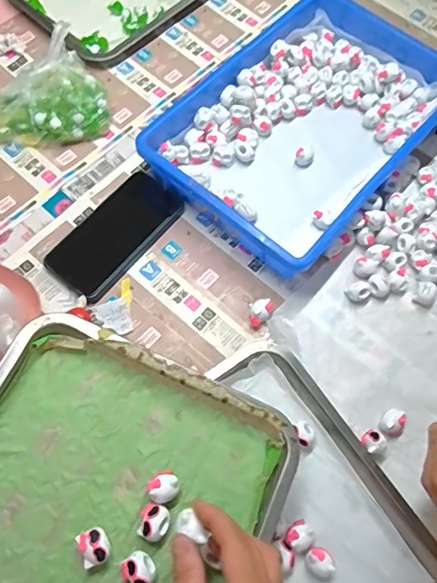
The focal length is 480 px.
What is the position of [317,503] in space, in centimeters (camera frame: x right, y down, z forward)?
(9.3, 20.1, 45.4)

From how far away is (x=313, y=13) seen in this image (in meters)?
0.663

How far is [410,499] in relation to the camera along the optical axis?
463 millimetres

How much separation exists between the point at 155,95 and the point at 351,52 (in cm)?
26.9

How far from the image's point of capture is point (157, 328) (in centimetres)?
52.1

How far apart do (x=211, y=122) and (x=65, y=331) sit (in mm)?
322

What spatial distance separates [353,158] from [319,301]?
20.8 centimetres

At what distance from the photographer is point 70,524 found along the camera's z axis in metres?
0.379

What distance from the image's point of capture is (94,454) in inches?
15.83

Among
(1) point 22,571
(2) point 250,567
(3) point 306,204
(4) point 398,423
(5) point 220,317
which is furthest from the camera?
(3) point 306,204

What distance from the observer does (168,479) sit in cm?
38.4

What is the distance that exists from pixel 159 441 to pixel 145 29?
559mm

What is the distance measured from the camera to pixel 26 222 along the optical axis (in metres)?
0.557

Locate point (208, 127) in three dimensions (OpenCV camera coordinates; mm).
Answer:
(-12, -199, 594)

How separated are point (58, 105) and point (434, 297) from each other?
0.493 metres

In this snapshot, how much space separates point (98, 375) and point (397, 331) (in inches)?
12.76

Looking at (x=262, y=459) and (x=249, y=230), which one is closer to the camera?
(x=262, y=459)

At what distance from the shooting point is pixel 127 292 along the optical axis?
0.532 meters

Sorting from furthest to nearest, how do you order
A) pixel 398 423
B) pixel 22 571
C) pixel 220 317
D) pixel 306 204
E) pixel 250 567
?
pixel 306 204 → pixel 220 317 → pixel 398 423 → pixel 22 571 → pixel 250 567

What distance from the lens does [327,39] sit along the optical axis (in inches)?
26.64

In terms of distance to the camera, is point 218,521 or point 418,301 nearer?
point 218,521

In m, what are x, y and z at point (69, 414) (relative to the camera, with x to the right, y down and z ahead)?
(-0.128, 0.106, 0.411)
